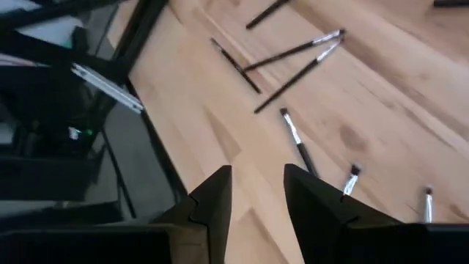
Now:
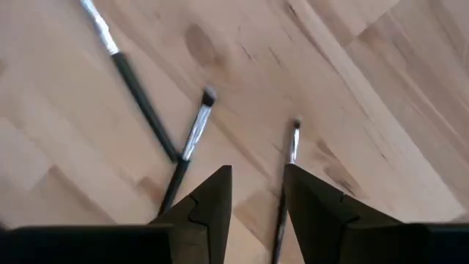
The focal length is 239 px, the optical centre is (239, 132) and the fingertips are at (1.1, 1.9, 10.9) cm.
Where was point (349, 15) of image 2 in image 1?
[458, 113]
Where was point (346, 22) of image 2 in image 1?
[455, 117]
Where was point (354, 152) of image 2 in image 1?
out of view
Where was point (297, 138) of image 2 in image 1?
[430, 202]
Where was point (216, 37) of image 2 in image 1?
[361, 133]
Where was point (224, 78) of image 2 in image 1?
[367, 157]
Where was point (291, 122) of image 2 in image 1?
[422, 190]
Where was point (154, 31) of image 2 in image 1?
[321, 131]
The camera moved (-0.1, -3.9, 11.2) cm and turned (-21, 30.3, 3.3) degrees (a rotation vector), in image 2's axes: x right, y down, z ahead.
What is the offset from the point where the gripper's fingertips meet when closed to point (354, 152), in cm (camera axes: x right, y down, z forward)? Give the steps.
Match in image 1: out of view, so can't triangulate
Depth ≈ 16.0 cm
Right of the camera = (x - centre x) × depth / focal length = (354 - 239) × 16.0 / 239 = 7.7 cm
Down from the camera = (y - centre y) × depth / focal length = (152 - 132) × 16.0 / 239 = 1.3 cm
Offset = (right, down, depth) - fingertips = (7.7, 1.3, 16.0) - (1.1, 1.9, 10.9) = (6.6, -0.6, 5.1) cm
Between the fingers? no
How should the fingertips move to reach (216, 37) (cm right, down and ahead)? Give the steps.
Match in image 1: (361, 133)
Lens distortion: small
Corrected for the turn = (361, 133) rotated by (21, -30.3, -3.3) degrees = (225, 41)
Disparity in x = 225 - 216 = 9 px, too small to triangulate
Depth ≈ 15.0 cm
Right of the camera = (x - centre x) × depth / focal length = (216 - 239) × 15.0 / 239 = -1.4 cm
Down from the camera = (y - centre y) × depth / focal length = (37 - 132) × 15.0 / 239 = -6.0 cm
Offset = (right, down, depth) - fingertips = (-1.4, -6.0, 15.0) - (1.1, 1.9, 10.9) = (-2.5, -7.9, 4.1) cm
Between the fingers? no
